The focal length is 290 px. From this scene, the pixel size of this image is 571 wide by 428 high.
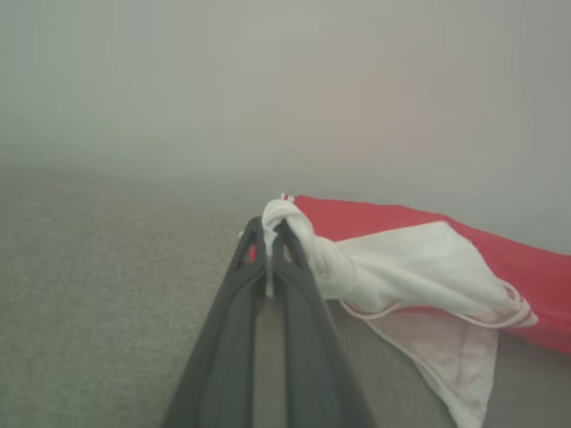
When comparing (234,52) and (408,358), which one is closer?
(408,358)

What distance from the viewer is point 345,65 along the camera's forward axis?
1.022 ft

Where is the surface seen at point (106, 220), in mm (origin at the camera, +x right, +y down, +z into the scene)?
(-144, 5, 228)

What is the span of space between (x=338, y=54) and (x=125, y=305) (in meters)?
0.304

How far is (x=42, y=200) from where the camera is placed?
0.226 metres

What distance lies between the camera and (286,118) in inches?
13.92

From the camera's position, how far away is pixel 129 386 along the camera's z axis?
0.489 ft

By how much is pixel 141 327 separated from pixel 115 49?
307mm

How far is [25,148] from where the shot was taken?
398mm

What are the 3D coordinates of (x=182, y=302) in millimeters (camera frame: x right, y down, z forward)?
(-68, 59, 192)

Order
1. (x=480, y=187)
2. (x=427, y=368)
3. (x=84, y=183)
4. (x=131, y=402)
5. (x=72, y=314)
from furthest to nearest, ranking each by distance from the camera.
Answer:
(x=480, y=187)
(x=84, y=183)
(x=427, y=368)
(x=72, y=314)
(x=131, y=402)

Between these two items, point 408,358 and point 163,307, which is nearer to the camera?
point 163,307

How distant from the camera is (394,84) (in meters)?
0.322

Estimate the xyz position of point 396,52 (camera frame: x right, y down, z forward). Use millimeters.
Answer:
(117, -171, 300)

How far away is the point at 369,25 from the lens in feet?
0.936

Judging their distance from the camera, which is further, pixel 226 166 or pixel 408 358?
pixel 226 166

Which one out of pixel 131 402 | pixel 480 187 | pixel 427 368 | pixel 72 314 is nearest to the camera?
pixel 131 402

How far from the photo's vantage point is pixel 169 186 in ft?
1.402

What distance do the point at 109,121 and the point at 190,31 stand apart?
0.541 feet

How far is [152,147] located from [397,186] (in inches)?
13.51

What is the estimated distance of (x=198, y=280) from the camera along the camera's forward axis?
8.22 inches

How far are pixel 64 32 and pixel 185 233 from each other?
10.96 inches

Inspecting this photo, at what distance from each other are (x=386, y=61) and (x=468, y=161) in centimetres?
17.8
